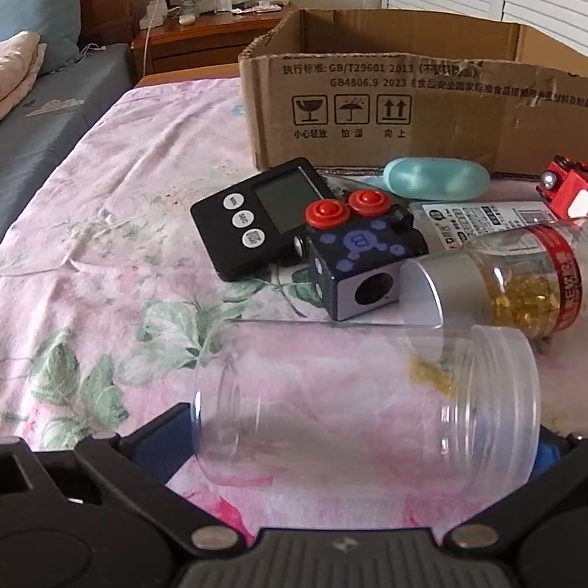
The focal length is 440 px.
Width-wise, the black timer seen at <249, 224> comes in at 2.7 in.
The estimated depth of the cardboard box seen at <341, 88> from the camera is 9.0 in.
